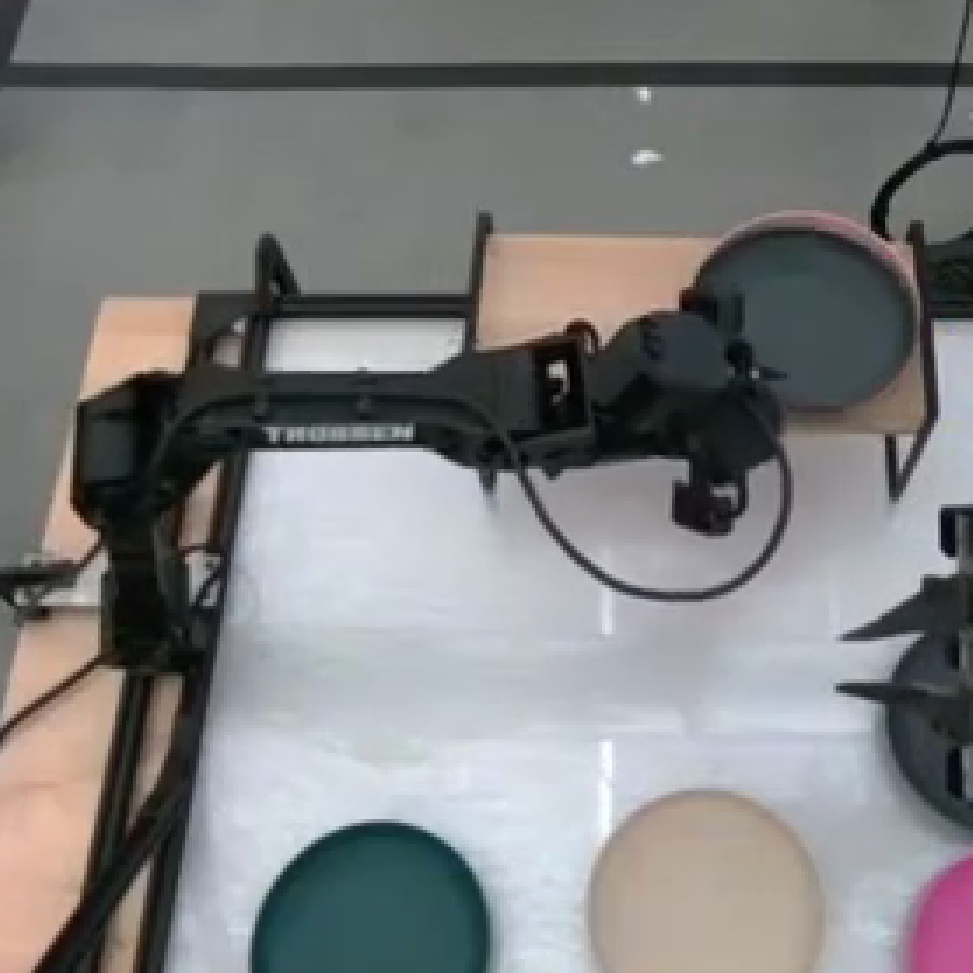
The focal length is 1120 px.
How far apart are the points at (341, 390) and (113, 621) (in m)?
0.351
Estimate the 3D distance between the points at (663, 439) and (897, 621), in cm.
21.7
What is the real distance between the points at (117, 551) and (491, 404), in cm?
31.3
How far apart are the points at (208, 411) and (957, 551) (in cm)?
46.0
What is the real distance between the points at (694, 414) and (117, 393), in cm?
37.8
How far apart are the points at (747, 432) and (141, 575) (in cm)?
47.1
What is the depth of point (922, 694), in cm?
64.2
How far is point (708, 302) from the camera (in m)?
0.793
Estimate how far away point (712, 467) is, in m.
0.830
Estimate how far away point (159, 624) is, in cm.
90.2
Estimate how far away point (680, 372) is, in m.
0.686
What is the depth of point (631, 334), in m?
0.682
